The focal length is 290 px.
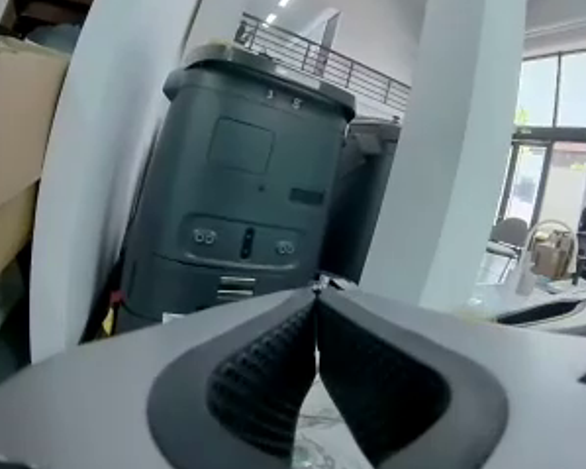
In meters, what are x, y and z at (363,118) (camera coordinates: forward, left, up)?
(1.160, -0.301, 0.480)

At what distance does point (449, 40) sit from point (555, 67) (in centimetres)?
653.1

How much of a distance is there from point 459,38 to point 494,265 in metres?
2.980

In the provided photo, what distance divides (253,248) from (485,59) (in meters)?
0.773

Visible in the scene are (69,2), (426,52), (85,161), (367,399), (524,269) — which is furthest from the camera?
(69,2)

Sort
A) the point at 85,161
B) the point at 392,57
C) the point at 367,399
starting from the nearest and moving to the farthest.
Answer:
the point at 367,399 → the point at 85,161 → the point at 392,57

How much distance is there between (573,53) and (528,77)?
110.7cm

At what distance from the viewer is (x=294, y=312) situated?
0.104 m

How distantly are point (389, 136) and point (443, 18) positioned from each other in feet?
1.567

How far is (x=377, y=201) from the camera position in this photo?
1093mm

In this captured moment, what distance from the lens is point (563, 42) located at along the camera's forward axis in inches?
142.16

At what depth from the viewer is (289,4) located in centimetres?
424.0

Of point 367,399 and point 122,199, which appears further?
point 122,199

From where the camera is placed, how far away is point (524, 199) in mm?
5004

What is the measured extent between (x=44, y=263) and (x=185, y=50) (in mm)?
1412

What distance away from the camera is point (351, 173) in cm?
116.7

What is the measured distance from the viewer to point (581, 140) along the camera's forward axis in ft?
12.705

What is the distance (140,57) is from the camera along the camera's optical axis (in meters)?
0.686

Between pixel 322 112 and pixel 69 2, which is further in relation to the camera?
pixel 69 2

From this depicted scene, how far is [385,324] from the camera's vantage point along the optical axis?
8.9 cm

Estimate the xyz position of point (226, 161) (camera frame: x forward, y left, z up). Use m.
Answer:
(0.726, 0.170, 0.178)

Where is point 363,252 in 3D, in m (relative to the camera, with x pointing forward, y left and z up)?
(1.141, -0.267, -0.073)

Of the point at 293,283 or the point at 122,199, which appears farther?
the point at 122,199
